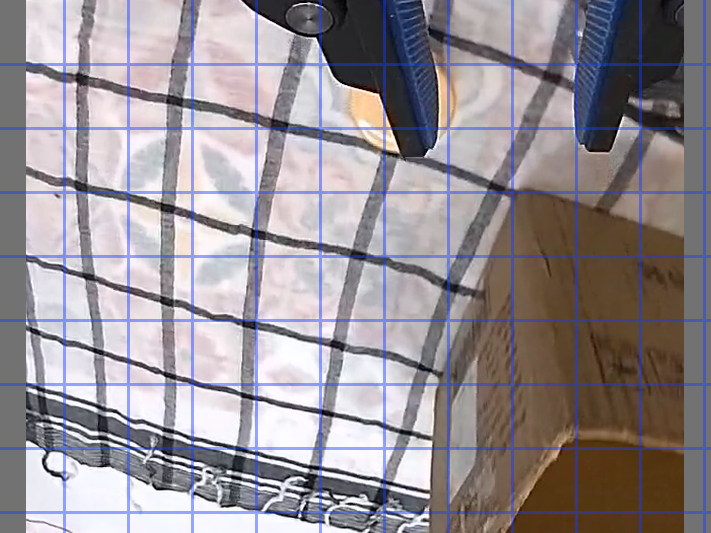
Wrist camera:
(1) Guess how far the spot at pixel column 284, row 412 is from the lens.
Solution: 39.1 cm
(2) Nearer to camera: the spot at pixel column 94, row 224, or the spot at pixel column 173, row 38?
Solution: the spot at pixel column 173, row 38
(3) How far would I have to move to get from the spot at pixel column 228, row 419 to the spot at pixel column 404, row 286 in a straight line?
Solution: 16.3 cm
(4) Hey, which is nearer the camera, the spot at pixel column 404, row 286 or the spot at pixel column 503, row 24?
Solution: the spot at pixel column 503, row 24
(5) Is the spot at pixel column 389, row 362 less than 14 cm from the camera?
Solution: nope
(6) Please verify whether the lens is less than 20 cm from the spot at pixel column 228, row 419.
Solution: nope
